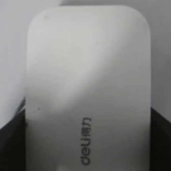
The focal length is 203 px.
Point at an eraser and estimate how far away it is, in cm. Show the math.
Position in the image: (87, 89)
Edges: (26, 95), (150, 95)
Apparent size = 150 - 26 = 124 px
Real size ~ 6.0 cm
Depth = focal length * real size / apparent size = 203 * 6.0 / 124 = 9.8 cm
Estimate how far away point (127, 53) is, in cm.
9.6
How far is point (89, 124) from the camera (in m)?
0.097
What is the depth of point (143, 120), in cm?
9.7
